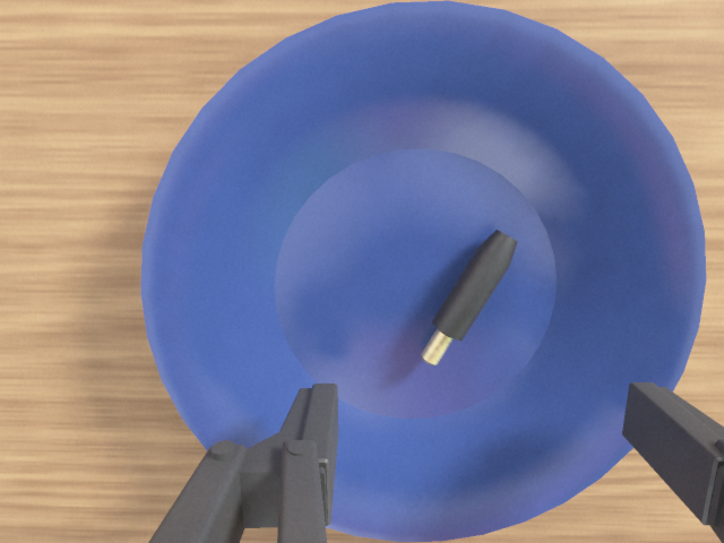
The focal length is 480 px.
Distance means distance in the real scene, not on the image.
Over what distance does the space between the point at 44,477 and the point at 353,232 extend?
0.445 ft

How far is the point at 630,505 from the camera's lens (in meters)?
0.163

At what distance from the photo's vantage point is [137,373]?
0.154m

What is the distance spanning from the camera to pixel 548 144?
0.124m

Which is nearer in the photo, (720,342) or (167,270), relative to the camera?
(167,270)

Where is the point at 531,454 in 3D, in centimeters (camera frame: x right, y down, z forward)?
(5.0, 5.4, 14.4)

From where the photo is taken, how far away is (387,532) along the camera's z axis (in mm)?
145

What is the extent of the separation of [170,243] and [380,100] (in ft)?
0.215

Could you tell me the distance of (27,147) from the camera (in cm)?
13.7

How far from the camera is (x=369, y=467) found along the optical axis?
0.485ft

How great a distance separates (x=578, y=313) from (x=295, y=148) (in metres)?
0.092

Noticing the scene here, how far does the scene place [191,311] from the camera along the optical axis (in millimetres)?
133

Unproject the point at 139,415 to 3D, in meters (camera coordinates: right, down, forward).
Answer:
(-0.072, 0.047, 0.158)

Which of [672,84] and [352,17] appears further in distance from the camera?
[672,84]

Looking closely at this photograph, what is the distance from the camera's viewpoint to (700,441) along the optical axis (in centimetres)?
9.8

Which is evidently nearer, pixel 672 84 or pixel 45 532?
pixel 672 84

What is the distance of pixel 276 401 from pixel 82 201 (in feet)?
0.267
